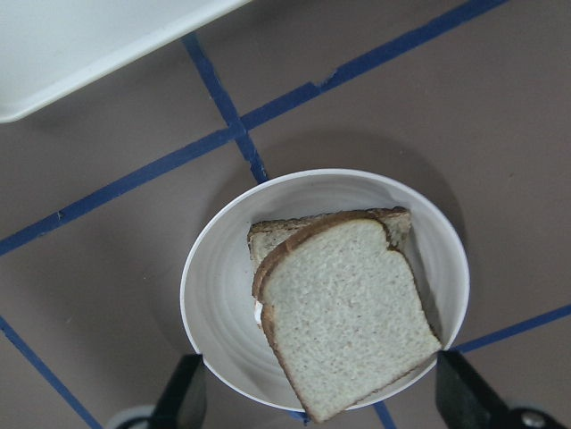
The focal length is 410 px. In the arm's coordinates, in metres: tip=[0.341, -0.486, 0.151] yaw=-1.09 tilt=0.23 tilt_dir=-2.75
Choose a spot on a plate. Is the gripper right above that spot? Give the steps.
Plate: pixel (217, 301)
Going straight down, the gripper lands at: (310, 259)
Offset right in the picture ≈ -0.068 m
Offset up in the picture ≈ -0.053 m
Picture right, in the arm's axes = (cos(yaw), sin(yaw)) = (cos(-1.09), sin(-1.09)) = (0.462, -0.887)
Picture up, in the arm's axes = (-sin(yaw), cos(yaw)) = (0.887, 0.462)
Move = offset right × picture right + offset up × picture up = -0.068 × (0.462, -0.887) + (-0.053) × (0.887, 0.462) = (-0.078, 0.036) m
Goal = tip + move = (0.341, -0.486) + (-0.078, 0.036) = (0.263, -0.450) m
Distance to move = √((-0.078)² + 0.036²) = 0.086 m
Lined up (within 0.02 m)? 0.086 ≥ 0.02, so no
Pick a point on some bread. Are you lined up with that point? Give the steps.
Bread: pixel (345, 326)
Going straight down, the gripper lands at: (310, 259)
Offset right in the picture ≈ 0.024 m
Offset up in the picture ≈ -0.051 m
Picture right, in the arm's axes = (cos(yaw), sin(yaw)) = (cos(-1.09), sin(-1.09)) = (0.462, -0.887)
Picture up, in the arm's axes = (-sin(yaw), cos(yaw)) = (0.887, 0.462)
Move = offset right × picture right + offset up × picture up = 0.024 × (0.462, -0.887) + (-0.051) × (0.887, 0.462) = (-0.034, -0.045) m
Goal = tip + move = (0.341, -0.486) + (-0.034, -0.045) = (0.307, -0.531) m
Distance to move = √((-0.034)² + (-0.045)²) = 0.056 m
Lined up (within 0.02 m)? 0.056 ≥ 0.02, so no
